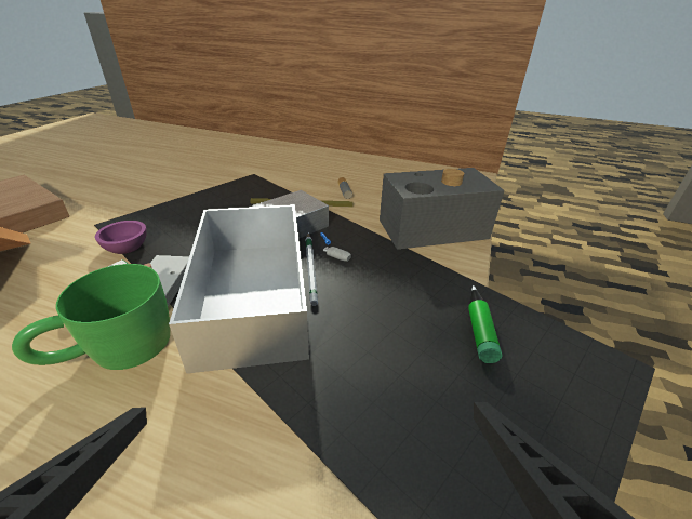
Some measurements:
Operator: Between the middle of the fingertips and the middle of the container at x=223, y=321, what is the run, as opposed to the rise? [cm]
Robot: 23 centimeters
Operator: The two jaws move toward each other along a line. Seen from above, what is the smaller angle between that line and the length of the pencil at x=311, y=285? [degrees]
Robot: 84°
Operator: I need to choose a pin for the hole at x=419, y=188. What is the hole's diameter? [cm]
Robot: 3 centimeters
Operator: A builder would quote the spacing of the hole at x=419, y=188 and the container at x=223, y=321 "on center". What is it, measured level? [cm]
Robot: 21 centimeters
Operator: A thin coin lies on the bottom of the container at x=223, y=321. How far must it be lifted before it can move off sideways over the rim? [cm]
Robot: 5 centimeters
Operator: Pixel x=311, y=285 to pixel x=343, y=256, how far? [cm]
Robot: 6 centimeters
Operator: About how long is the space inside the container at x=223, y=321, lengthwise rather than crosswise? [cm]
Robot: 17 centimeters
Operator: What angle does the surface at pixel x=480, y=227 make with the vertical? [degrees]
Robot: 0°
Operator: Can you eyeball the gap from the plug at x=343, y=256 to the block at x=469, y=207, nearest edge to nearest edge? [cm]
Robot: 6 centimeters
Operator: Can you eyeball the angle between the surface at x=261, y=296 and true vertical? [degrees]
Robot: 90°
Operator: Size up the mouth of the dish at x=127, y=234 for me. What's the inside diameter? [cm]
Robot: 4 centimeters
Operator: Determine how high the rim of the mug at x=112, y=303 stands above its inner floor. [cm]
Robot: 5 centimeters
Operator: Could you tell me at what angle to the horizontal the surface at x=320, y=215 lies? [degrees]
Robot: 89°
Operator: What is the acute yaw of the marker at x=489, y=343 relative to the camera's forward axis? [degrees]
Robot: 6°
